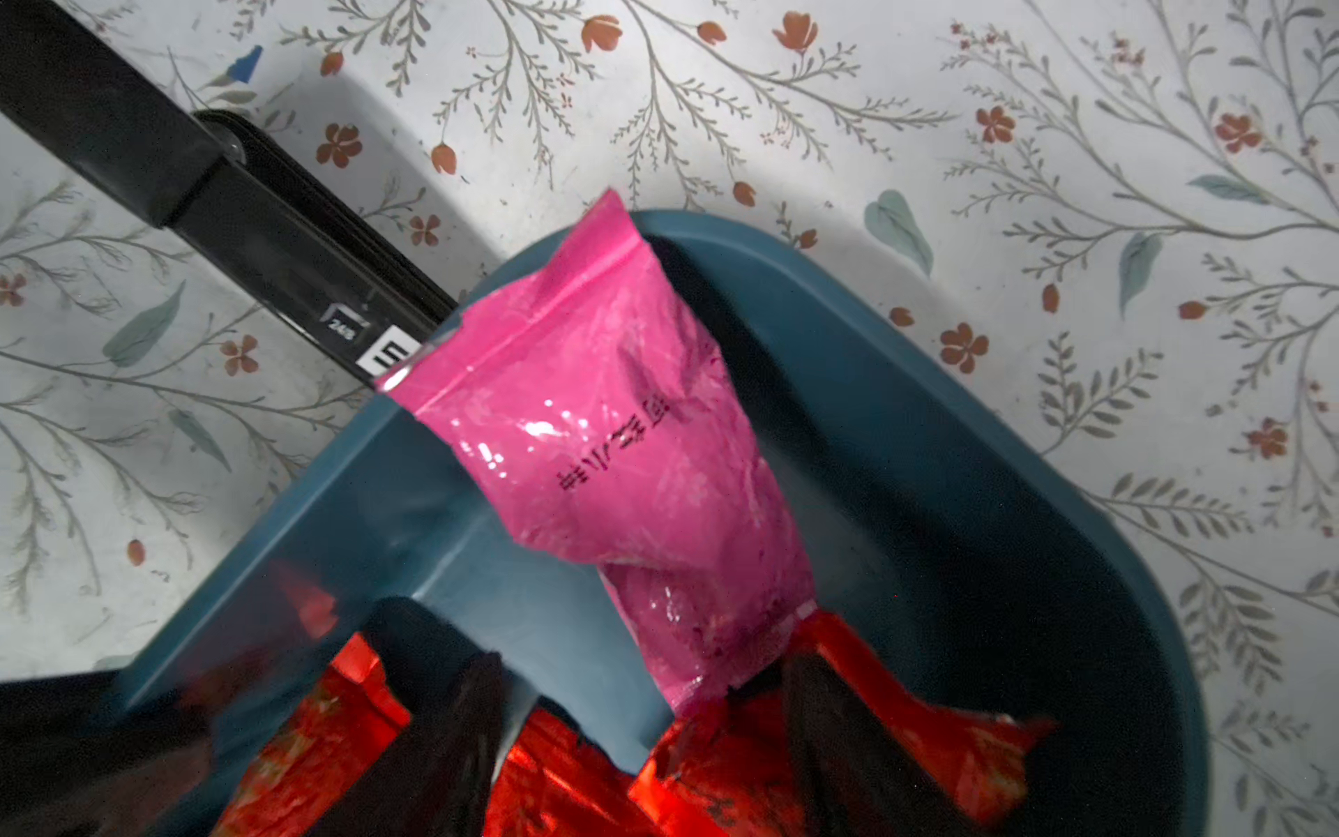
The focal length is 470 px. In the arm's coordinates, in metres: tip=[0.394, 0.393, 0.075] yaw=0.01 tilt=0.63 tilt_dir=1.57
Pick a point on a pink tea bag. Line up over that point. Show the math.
Pink tea bag: pixel (574, 393)
Going straight down, the gripper lands at: (653, 652)
Gap right in the picture ≈ -0.015 m
Gap up in the picture ≈ 0.052 m
Picture right, in the arm's axes = (cos(yaw), sin(yaw)) = (cos(0.01), sin(0.01)) = (1.000, 0.010)
Picture up, in the arm's axes = (-sin(yaw), cos(yaw)) = (-0.010, 1.000)
Move = gap right · picture right + gap up · picture up = -0.015 · (1.000, 0.010) + 0.052 · (-0.010, 1.000) = (-0.016, 0.052) m
Target = tip + move = (0.394, 0.393) + (-0.016, 0.052) = (0.378, 0.445) m
Length of the move = √((-0.016)² + 0.052²) = 0.054 m
Lined up before the move (within 0.02 m)? 0.054 ≥ 0.02, so no
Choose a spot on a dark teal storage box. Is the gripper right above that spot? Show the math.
Dark teal storage box: pixel (913, 547)
Going straight down, the gripper lands at: (653, 652)
Gap right in the picture ≈ 0.080 m
Gap up in the picture ≈ 0.020 m
Picture right, in the arm's axes = (cos(yaw), sin(yaw)) = (cos(0.01), sin(0.01)) = (1.000, 0.010)
Picture up, in the arm's axes = (-sin(yaw), cos(yaw)) = (-0.010, 1.000)
Move = gap right · picture right + gap up · picture up = 0.080 · (1.000, 0.010) + 0.020 · (-0.010, 1.000) = (0.080, 0.021) m
Target = tip + move = (0.394, 0.393) + (0.080, 0.021) = (0.474, 0.414) m
Length of the move = √(0.080² + 0.021²) = 0.083 m
Lined up (within 0.02 m)? 0.083 ≥ 0.02, so no
